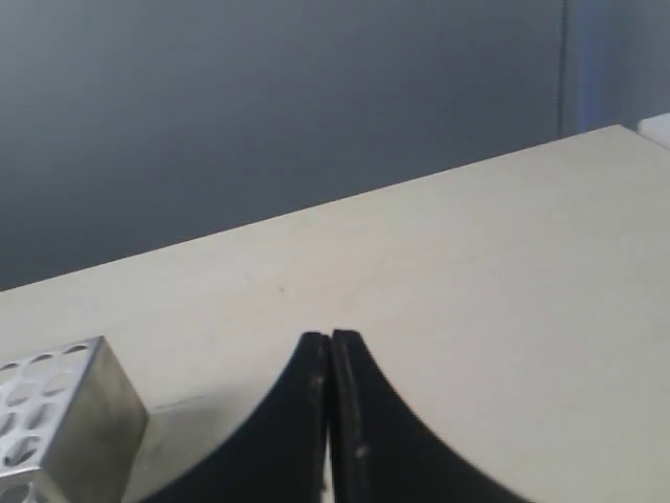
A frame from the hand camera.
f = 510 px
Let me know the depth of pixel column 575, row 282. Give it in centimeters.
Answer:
The depth is 43.8 cm.
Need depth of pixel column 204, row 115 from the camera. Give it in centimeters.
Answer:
About 89.8 cm from the camera.
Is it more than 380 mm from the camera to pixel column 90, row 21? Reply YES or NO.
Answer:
YES.
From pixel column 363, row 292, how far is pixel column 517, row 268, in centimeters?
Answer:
roughly 14.4 cm
